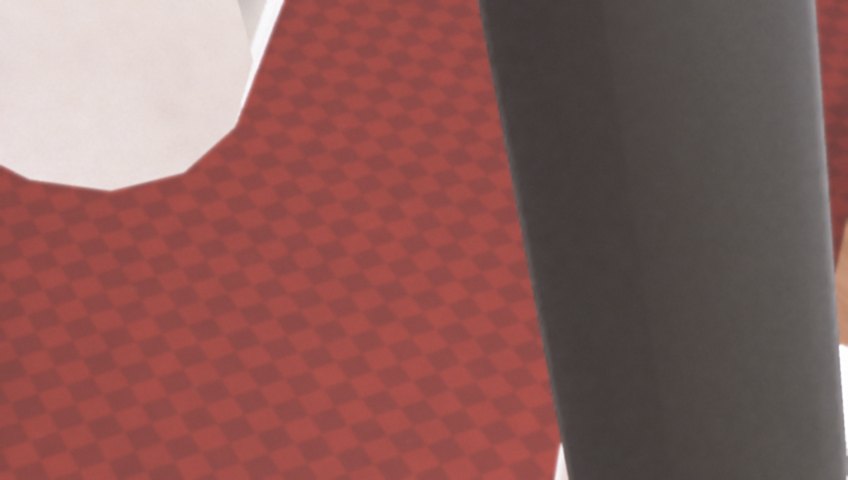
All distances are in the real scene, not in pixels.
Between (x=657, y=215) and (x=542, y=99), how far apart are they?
32mm

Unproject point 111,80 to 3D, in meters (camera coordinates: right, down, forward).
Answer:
(-0.067, -0.034, 0.449)

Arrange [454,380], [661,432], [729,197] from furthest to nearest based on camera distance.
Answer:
[454,380] > [661,432] > [729,197]

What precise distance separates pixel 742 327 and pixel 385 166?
6.504 ft

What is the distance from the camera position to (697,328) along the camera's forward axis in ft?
1.379

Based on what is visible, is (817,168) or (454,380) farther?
(454,380)

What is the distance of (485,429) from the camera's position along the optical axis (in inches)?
82.05

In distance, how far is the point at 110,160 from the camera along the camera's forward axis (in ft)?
1.521

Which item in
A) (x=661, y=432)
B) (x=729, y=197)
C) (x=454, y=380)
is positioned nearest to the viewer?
(x=729, y=197)

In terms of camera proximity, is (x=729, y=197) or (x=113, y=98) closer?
(x=729, y=197)

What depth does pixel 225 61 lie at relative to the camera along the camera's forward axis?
1.446 ft

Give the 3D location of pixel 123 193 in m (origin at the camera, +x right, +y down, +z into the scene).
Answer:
(-0.338, -0.052, 2.344)

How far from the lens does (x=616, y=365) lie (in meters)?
0.432

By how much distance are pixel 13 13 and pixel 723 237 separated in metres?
0.157

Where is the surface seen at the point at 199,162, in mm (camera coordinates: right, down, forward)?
(-258, -89, 2392)

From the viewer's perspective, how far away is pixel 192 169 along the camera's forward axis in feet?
7.813

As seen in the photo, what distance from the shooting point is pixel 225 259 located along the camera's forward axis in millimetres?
2265

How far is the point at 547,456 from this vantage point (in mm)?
2059

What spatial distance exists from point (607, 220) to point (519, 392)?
1.728 m

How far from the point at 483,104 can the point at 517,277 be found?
31.3 centimetres

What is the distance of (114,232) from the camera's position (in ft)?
7.520

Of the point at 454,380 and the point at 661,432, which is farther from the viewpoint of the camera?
the point at 454,380

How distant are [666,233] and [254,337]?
1.785m
